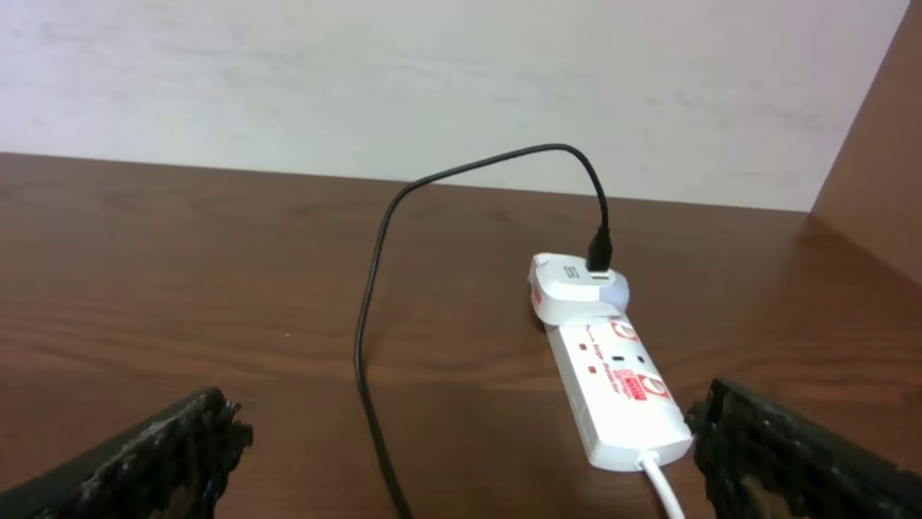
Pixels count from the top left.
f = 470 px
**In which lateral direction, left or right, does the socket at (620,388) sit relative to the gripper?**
The socket at (620,388)? right.

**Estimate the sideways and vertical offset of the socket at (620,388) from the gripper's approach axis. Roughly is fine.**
You'd move 104 millimeters right and 130 millimeters down.

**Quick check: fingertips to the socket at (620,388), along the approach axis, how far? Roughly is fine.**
That'd be 167 millimeters.

